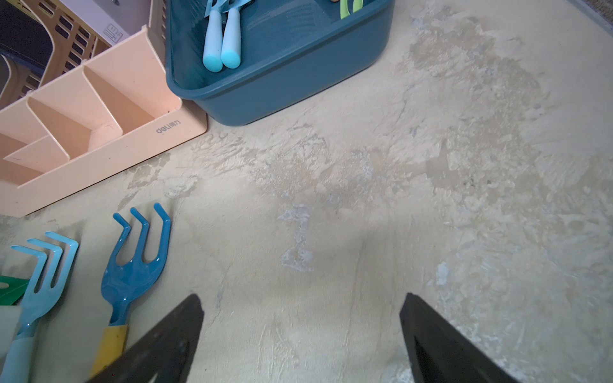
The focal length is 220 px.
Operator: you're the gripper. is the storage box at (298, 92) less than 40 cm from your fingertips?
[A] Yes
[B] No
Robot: A
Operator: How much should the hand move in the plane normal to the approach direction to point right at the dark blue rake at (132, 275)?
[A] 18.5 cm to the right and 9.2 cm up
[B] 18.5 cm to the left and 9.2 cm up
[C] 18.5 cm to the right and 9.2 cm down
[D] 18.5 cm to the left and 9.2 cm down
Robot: D
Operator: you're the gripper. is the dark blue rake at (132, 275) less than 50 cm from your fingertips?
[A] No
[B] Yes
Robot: B
